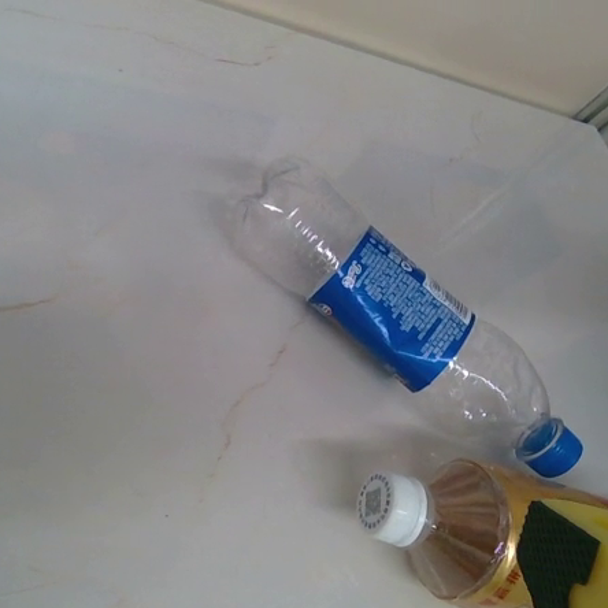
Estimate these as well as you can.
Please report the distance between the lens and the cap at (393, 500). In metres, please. 0.226
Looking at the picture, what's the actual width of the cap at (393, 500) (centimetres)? 3.2
